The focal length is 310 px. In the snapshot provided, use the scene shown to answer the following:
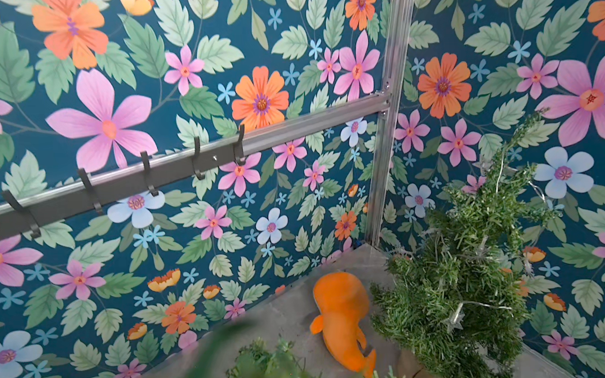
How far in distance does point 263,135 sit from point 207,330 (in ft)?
1.453

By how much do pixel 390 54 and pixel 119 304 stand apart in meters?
0.731

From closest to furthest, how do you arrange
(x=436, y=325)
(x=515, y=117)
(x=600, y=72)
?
(x=436, y=325) < (x=600, y=72) < (x=515, y=117)

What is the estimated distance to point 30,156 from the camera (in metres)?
0.393

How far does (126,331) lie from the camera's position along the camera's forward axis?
55.9 centimetres

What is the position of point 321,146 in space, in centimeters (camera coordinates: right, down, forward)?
(4.2, -8.7, 70.4)

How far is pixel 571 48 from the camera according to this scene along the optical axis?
49.6cm

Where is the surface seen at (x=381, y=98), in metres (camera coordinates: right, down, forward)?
(0.184, -0.194, 0.738)

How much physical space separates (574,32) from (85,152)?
73.6 cm

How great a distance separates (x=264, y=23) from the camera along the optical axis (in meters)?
0.521

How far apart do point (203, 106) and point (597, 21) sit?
1.948 feet

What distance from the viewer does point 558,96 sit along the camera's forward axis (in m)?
0.523

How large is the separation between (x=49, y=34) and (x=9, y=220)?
0.219 meters

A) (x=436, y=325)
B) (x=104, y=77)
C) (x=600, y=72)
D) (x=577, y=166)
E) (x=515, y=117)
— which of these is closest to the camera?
(x=104, y=77)

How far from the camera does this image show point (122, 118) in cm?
44.2

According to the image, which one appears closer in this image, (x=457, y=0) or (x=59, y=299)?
(x=59, y=299)

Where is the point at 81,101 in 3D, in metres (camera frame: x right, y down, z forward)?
(-0.288, -0.105, 0.407)

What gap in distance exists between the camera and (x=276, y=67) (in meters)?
0.562

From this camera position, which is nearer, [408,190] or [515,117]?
[515,117]

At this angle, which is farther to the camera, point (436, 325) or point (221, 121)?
point (221, 121)

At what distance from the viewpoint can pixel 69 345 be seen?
503 mm

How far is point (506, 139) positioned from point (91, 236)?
75.2cm

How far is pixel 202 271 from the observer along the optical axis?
0.619 meters
